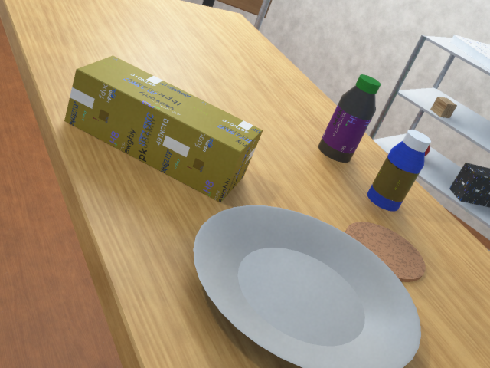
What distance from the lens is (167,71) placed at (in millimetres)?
881

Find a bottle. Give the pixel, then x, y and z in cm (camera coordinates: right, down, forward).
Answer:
(350,120), at (13.9, -8.3, 79.9)

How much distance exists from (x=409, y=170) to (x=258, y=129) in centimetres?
19.9

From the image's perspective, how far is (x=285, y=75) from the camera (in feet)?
3.460

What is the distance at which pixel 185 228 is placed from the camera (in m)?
0.576

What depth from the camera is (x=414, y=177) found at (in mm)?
738

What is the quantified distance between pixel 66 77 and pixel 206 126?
233 millimetres

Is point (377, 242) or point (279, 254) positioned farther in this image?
point (377, 242)

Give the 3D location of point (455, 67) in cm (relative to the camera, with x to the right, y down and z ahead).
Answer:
(103.2, -57.0, 297.6)

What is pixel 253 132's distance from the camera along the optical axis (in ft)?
2.145

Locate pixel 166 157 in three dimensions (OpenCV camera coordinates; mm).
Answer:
(-82, -28, 635)

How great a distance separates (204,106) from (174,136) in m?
0.062

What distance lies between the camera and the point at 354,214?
0.719 metres

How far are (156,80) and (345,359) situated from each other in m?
0.367

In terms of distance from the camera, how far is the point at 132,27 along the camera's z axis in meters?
0.985

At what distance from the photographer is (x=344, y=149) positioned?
0.820 meters

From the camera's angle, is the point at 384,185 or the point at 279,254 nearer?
the point at 279,254

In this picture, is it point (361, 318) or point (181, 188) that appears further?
point (181, 188)
